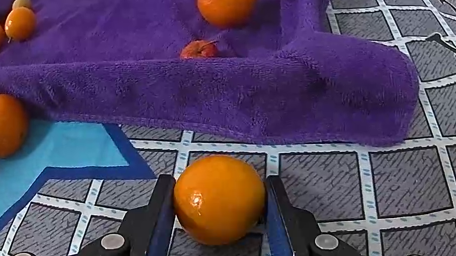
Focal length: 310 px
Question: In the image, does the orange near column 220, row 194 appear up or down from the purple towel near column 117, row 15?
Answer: Down

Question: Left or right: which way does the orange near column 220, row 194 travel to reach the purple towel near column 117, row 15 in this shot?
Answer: Left

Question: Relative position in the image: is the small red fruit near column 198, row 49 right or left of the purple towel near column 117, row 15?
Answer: Right

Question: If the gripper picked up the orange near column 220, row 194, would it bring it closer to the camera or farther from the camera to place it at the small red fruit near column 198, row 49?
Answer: Farther

